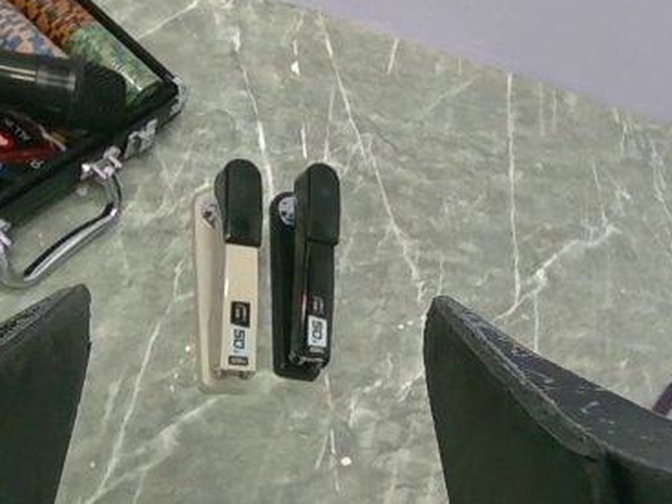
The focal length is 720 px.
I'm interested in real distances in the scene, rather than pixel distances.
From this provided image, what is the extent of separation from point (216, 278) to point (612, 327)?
0.39 metres

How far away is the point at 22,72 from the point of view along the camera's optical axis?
16.71 inches

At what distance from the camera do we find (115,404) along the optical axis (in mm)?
425

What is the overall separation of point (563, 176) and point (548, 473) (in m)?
0.72

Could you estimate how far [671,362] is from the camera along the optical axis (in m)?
0.69

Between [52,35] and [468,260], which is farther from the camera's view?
[468,260]

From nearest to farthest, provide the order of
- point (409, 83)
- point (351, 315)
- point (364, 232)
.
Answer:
point (351, 315) → point (364, 232) → point (409, 83)

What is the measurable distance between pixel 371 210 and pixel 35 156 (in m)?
0.27

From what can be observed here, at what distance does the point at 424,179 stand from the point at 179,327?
0.944 ft

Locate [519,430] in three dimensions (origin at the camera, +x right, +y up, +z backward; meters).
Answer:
(0.023, -0.022, -0.092)

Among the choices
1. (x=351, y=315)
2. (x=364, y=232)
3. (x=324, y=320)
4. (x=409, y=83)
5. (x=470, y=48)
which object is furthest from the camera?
(x=470, y=48)

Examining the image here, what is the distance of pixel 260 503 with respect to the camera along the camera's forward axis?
437 millimetres

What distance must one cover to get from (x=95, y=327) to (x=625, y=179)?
614 mm

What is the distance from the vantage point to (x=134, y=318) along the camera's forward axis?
458 millimetres

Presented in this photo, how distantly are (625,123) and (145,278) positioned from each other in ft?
2.13

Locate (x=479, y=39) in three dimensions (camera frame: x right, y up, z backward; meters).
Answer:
(0.154, 0.230, -0.775)

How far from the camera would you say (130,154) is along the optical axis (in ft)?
1.65

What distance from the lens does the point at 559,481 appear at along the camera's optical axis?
3.13 inches

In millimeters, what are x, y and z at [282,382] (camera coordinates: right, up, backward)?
(-37, -88, -486)

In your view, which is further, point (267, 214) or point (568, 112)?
point (568, 112)

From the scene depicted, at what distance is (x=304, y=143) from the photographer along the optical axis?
0.61 m

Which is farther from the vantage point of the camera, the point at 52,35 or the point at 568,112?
the point at 568,112

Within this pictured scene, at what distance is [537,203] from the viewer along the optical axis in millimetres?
718
